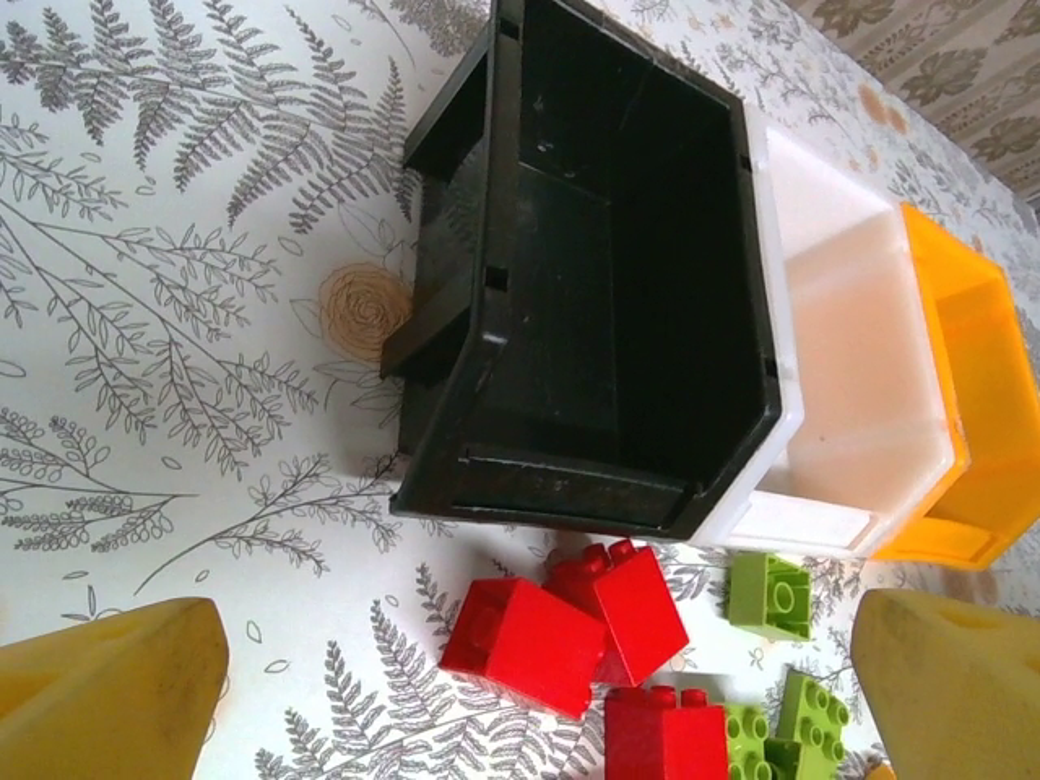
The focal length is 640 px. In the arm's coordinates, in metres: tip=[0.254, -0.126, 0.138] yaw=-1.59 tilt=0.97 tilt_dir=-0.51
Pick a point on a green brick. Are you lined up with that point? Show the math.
Green brick: pixel (771, 589)
Where the gripper would land if lowered vertically: (306, 629)
Gap right in the picture ≈ 0.195 m
Gap up in the picture ≈ 0.014 m
Picture right, in the arm's axes = (cos(yaw), sin(yaw)) = (cos(-1.59), sin(-1.59)) = (-0.019, -1.000)
Picture up, in the arm's axes = (-sin(yaw), cos(yaw)) = (1.000, -0.019)
Move = gap right * picture right + gap up * picture up = 0.195 * (-0.019, -1.000) + 0.014 * (1.000, -0.019) = (0.010, -0.195) m
Target = tip + move = (0.254, -0.126) + (0.010, -0.195) = (0.264, -0.321) m
Distance to move = sqrt(0.010^2 + (-0.195)^2) = 0.195 m
Lined up (within 0.02 m)? 0.195 >= 0.02, so no
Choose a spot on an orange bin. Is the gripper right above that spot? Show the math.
Orange bin: pixel (992, 502)
Where the gripper would land if lowered vertically: (306, 629)
Gap right in the picture ≈ 0.364 m
Gap up in the picture ≈ 0.062 m
Picture right, in the arm's axes = (cos(yaw), sin(yaw)) = (cos(-1.59), sin(-1.59)) = (-0.019, -1.000)
Picture up, in the arm's axes = (-sin(yaw), cos(yaw)) = (1.000, -0.019)
Move = gap right * picture right + gap up * picture up = 0.364 * (-0.019, -1.000) + 0.062 * (1.000, -0.019) = (0.055, -0.365) m
Target = tip + move = (0.254, -0.126) + (0.055, -0.365) = (0.309, -0.491) m
Distance to move = sqrt(0.055^2 + (-0.365)^2) = 0.369 m
Lined up (within 0.02 m)? 0.369 >= 0.02, so no
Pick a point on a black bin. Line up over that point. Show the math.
Black bin: pixel (582, 356)
Where the gripper would land if lowered vertically: (306, 629)
Gap right in the picture ≈ 0.106 m
Gap up in the picture ≈ 0.111 m
Picture right, in the arm's axes = (cos(yaw), sin(yaw)) = (cos(-1.59), sin(-1.59)) = (-0.019, -1.000)
Picture up, in the arm's axes = (-sin(yaw), cos(yaw)) = (1.000, -0.019)
Move = gap right * picture right + gap up * picture up = 0.106 * (-0.019, -1.000) + 0.111 * (1.000, -0.019) = (0.109, -0.108) m
Target = tip + move = (0.254, -0.126) + (0.109, -0.108) = (0.363, -0.234) m
Distance to move = sqrt(0.109^2 + (-0.108)^2) = 0.153 m
Lined up already (within 0.02 m)? 0.153 >= 0.02, so no
